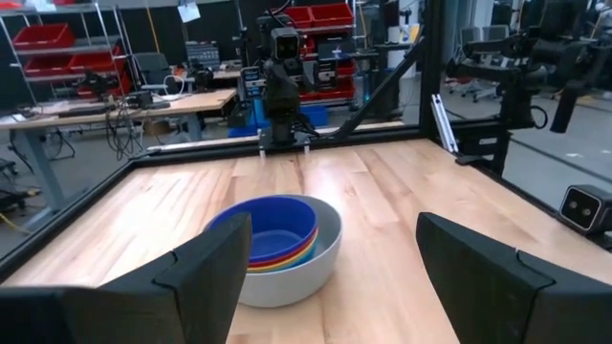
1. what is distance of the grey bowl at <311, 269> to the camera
about 30.0 cm
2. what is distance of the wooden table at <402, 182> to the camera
about 56.2 cm
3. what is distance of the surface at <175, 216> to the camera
about 50.8 cm
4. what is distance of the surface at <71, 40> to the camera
about 361.8 cm
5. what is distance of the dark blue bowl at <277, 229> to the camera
about 39.6 cm
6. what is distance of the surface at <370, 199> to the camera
about 51.0 cm
